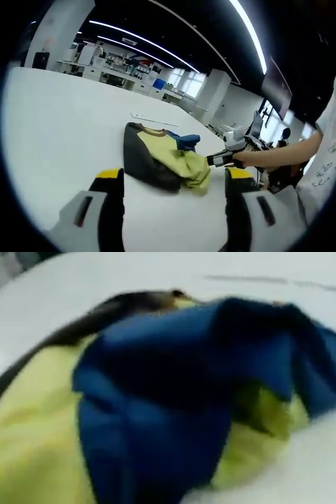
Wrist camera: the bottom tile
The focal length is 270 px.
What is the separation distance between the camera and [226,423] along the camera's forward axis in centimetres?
12.4

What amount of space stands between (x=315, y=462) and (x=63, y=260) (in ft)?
4.430

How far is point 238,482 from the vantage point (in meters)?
0.127

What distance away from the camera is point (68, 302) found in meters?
0.468

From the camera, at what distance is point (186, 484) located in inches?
4.71

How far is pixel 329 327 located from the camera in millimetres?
204

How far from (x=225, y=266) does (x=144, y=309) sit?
180 millimetres

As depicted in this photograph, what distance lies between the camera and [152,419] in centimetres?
12.2

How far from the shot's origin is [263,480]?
123 mm

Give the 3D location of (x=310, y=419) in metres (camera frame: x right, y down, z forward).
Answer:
(0.086, 0.024, 0.141)

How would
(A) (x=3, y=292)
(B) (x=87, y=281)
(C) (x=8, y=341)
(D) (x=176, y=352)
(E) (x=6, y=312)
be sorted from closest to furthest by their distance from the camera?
(D) (x=176, y=352) → (C) (x=8, y=341) → (B) (x=87, y=281) → (E) (x=6, y=312) → (A) (x=3, y=292)

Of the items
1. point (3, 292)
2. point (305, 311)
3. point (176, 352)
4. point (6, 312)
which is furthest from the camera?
point (3, 292)

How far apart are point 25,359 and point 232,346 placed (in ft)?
0.656

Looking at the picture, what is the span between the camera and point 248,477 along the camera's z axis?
0.420ft

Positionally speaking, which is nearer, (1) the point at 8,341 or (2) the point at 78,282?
(1) the point at 8,341

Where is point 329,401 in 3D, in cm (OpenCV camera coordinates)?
(9.7, 1.3, 13.8)

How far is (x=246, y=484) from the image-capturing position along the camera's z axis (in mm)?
125

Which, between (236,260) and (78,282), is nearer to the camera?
(236,260)

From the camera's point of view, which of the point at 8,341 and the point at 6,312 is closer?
the point at 8,341

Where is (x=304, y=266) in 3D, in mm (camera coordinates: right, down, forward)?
(208, -174, 341)

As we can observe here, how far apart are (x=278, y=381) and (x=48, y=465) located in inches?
4.73

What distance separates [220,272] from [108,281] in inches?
9.23

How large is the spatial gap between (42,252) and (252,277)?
5.537 metres
